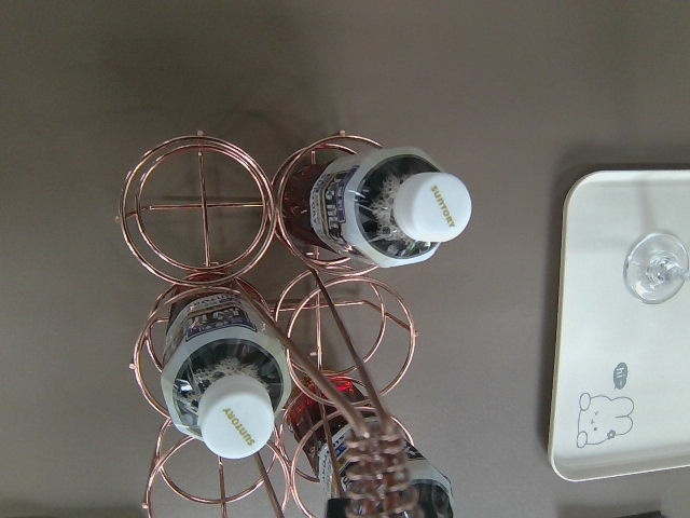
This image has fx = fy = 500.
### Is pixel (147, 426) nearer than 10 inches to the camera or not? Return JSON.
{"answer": false}

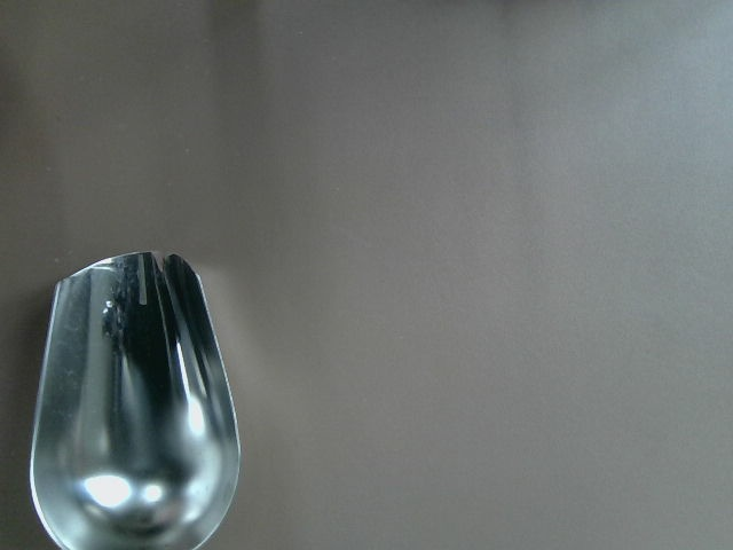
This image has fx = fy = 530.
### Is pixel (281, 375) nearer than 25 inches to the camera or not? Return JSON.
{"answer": true}

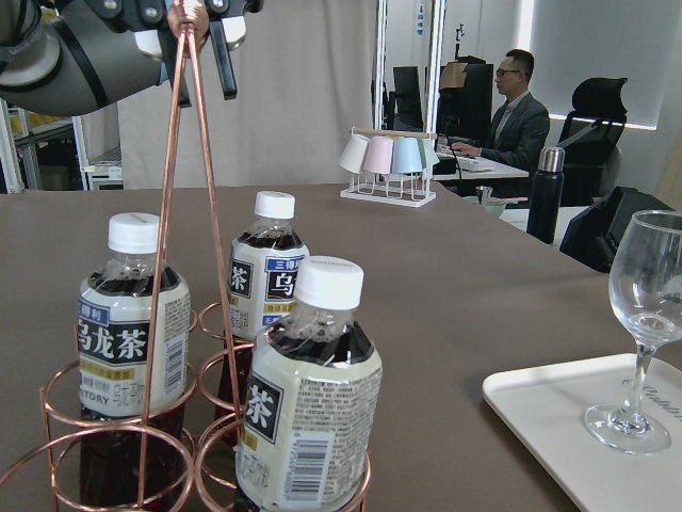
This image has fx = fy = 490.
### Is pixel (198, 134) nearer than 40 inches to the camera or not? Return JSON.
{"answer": false}

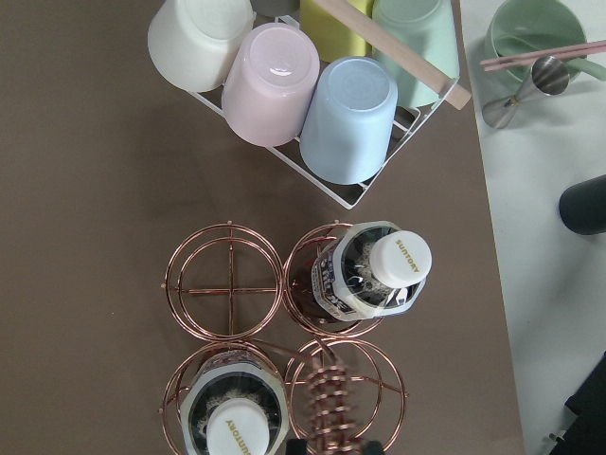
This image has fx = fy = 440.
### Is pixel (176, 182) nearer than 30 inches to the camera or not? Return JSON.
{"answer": true}

